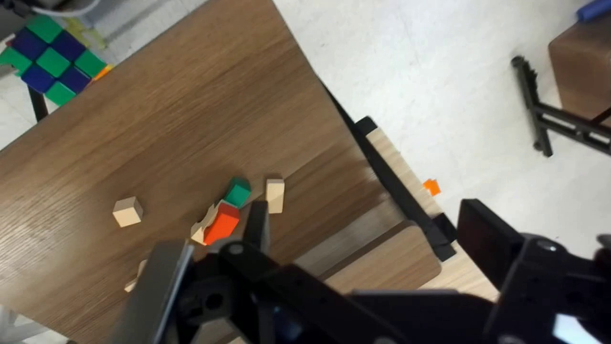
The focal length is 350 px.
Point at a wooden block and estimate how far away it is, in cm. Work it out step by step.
Location: (128, 210)
Endpoints: (124, 199), (131, 224)
Size in the image = sqrt((131 - 124)^2 + (224 - 199)^2) = 26 px
True size ≈ 3.8 cm
Depth = focal length * true size / size in the image = 350 * 3.8 / 26 = 51.2 cm
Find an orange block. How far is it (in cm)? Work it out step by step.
Location: (219, 231)
Endpoints: (212, 242), (232, 206)
Size in the image = sqrt((232 - 212)^2 + (242 - 206)^2) = 41 px
True size ≈ 6.5 cm
Depth = focal length * true size / size in the image = 350 * 6.5 / 41 = 55.5 cm
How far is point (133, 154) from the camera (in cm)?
50.2
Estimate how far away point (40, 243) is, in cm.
53.0
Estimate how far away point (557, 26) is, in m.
1.60
